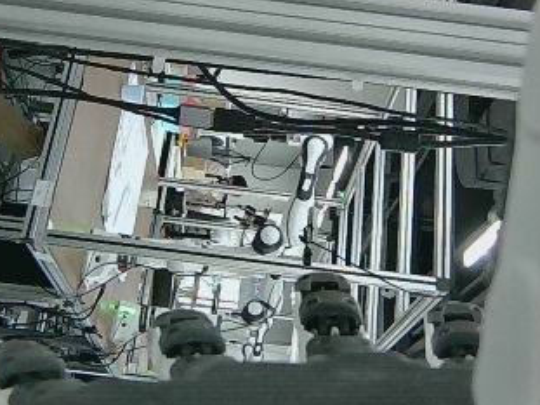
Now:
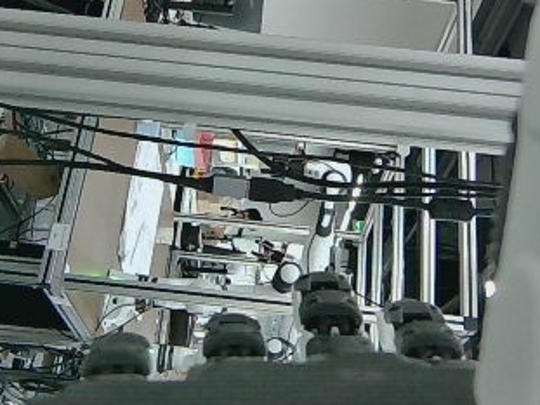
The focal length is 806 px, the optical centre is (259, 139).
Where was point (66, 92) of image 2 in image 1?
[52, 25]
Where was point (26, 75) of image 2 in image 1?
[6, 7]
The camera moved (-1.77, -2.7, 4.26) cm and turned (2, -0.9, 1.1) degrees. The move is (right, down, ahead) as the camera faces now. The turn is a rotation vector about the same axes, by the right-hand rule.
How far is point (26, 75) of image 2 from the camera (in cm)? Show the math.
In image 1: (6, 7)
Lens distortion: small
With the camera's turn undone = (6, 7) rotated by (-2, 0.9, -1.1) degrees = (19, 41)
Shift in y = 41 - 75 = -34 px
Pixels from centre = 41 - 139 = -98 px
Depth = (focal length * move down - pixels from centre * move ahead) / shift = (806 * (-2.7) - (-98) * 4.26) / (-34) = (-2176.2 - (-417.48)) / (-34) = -1758.72 / (-34) = 51.7 cm
